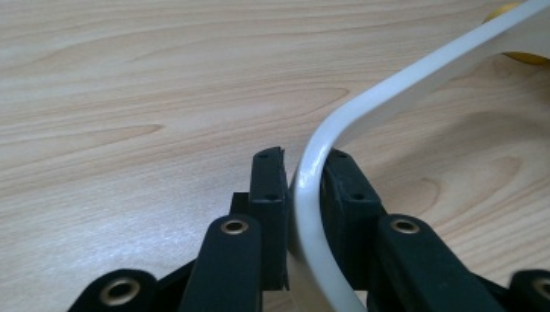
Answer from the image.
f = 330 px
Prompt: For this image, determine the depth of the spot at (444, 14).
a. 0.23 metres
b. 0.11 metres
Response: a

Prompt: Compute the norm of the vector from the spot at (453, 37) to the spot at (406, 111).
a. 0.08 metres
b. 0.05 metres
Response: a

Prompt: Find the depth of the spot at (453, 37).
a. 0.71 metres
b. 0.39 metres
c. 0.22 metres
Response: c

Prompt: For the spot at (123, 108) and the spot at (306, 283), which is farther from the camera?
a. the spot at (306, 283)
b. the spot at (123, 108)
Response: b

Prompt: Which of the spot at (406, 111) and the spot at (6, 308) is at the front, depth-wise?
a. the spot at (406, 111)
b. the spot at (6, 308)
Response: b

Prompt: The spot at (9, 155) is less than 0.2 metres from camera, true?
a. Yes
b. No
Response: a

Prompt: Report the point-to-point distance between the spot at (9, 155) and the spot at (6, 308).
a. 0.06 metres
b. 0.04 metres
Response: a

